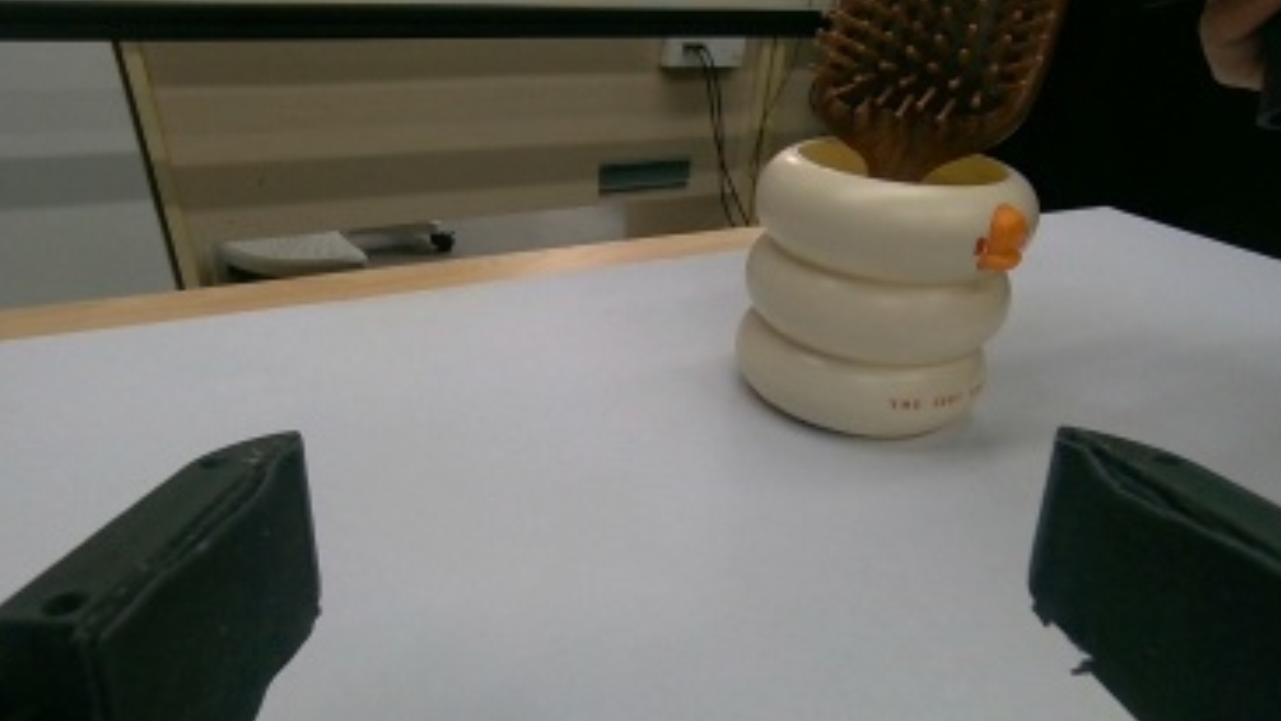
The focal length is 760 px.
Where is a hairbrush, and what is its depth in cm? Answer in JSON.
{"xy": [932, 57], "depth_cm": 27.2}
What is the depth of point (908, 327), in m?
0.272
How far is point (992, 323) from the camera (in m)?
0.282
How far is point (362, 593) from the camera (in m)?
0.221
